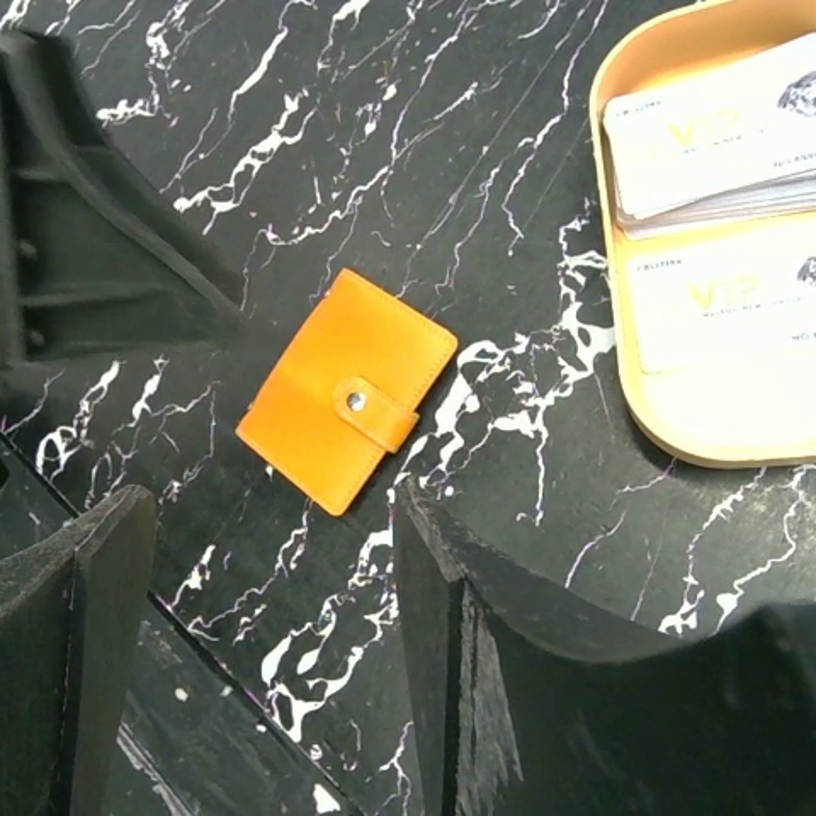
<question>By how much, and which way, is the tray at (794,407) off to the side of the gripper?</question>
<answer>20.4 centimeters to the right</answer>
<question>Is the wallet left or right of the robot hand?</question>
<answer>Right</answer>
<question>Along the approach vector, what's the offset from the TCP to the tray?</question>
<answer>About 10.5 centimeters</answer>
<question>How far forward of the tool tip is the wallet, along the tool axis?</question>
<answer>About 15.2 centimeters</answer>
